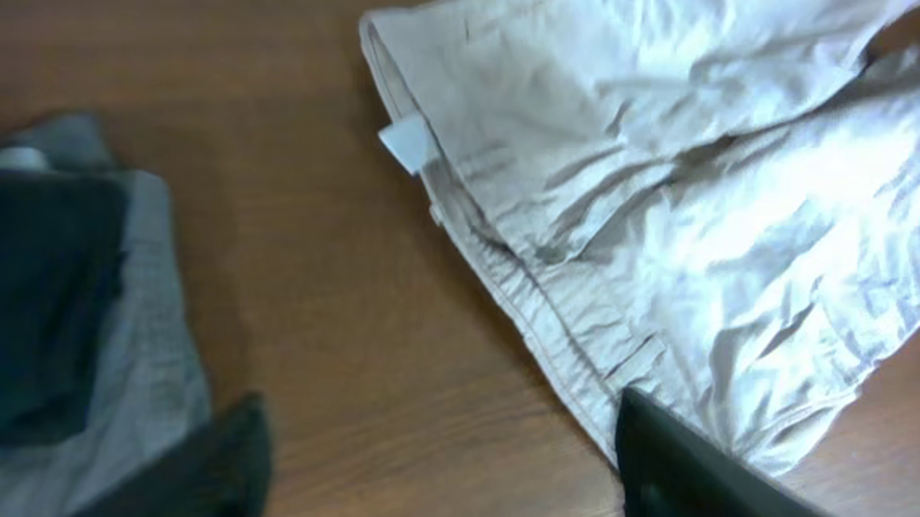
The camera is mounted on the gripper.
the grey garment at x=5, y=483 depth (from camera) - 23.1 centimeters
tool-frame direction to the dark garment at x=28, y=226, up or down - down
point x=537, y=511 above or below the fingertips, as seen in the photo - below
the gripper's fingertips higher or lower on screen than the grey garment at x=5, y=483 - higher
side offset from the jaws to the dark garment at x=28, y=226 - left: 20.0 centimeters
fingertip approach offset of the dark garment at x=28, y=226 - 15.4 centimeters
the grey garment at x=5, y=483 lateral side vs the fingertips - left
